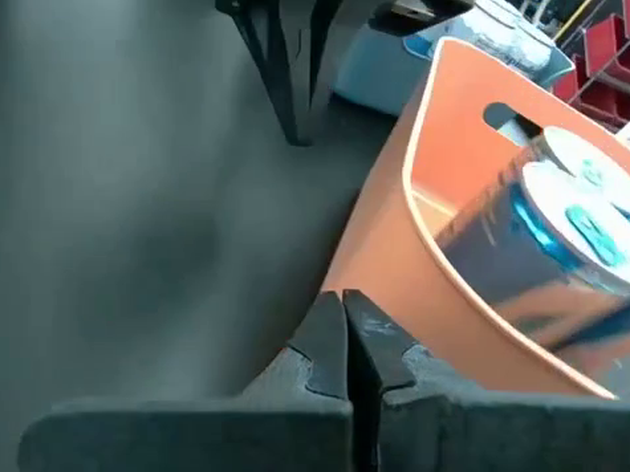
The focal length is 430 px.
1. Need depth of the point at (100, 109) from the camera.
Roughly 27.4 centimetres.
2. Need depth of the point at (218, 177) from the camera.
Roughly 28.4 centimetres.
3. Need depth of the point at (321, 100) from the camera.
Roughly 20.6 centimetres.
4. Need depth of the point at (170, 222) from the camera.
Roughly 24.0 centimetres.
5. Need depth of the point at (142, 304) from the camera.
Roughly 19.9 centimetres.
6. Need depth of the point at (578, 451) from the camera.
Roughly 3.6 centimetres.
